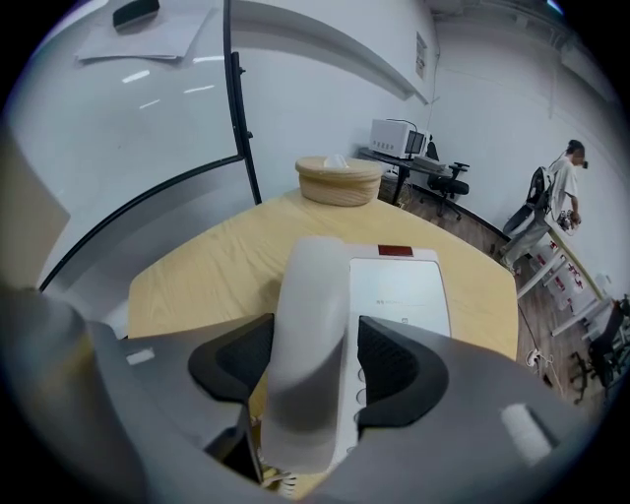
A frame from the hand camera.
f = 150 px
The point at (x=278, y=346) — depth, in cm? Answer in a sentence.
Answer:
In camera coordinates, the point at (x=278, y=346) has a depth of 9.5 centimeters.
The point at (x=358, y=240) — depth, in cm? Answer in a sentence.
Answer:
In camera coordinates, the point at (x=358, y=240) has a depth of 26.6 centimeters.
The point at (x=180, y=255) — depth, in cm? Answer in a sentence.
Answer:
In camera coordinates, the point at (x=180, y=255) has a depth of 25.7 centimeters.
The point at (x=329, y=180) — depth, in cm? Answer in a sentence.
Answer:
In camera coordinates, the point at (x=329, y=180) has a depth of 30.6 centimeters.
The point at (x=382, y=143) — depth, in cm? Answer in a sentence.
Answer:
In camera coordinates, the point at (x=382, y=143) has a depth of 88.9 centimeters.
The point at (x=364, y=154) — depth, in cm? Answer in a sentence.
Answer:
In camera coordinates, the point at (x=364, y=154) has a depth of 93.2 centimeters.
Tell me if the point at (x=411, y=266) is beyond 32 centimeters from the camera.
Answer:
No.
